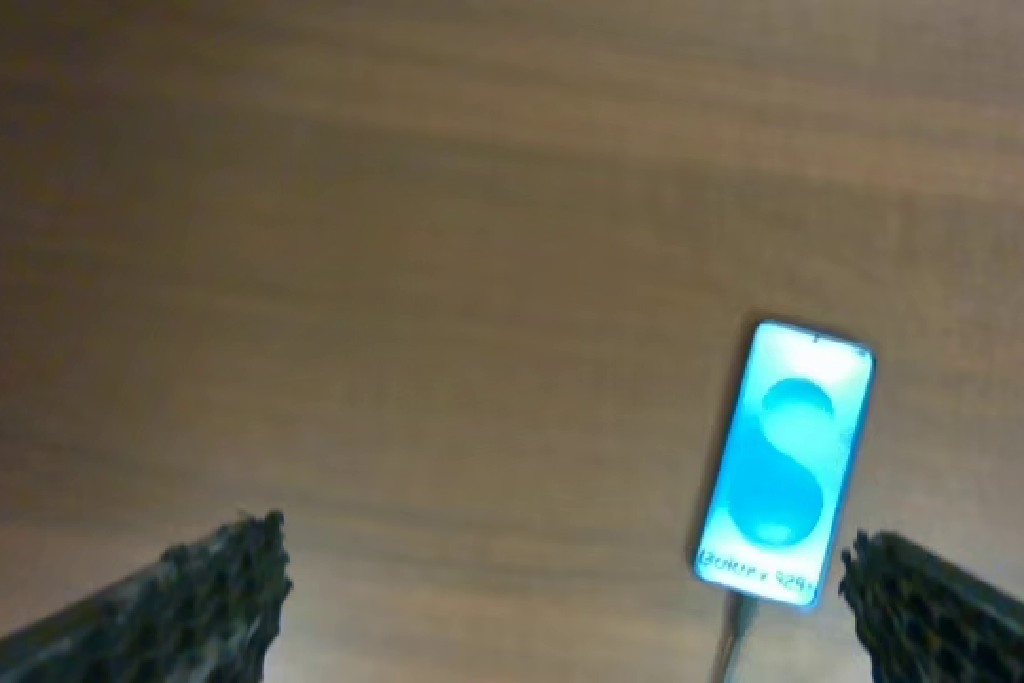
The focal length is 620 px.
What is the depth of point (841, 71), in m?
0.377
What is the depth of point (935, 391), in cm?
36.7
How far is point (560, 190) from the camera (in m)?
0.372
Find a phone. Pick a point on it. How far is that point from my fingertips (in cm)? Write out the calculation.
Where the fingertips would meet: at (573, 560), depth ≈ 9.5 cm
Phone: at (808, 370), depth ≈ 35.8 cm
Forward = object depth - fingertip depth = 35.8 - 9.5 = 26.3 cm
Right of the fingertips ≈ 13.4 cm
Down from the fingertips ≈ -1.7 cm
Distance = √(forward² + right² + down²) = √(26.3² + 13.4² + (-1.7)²) = 29.6 cm
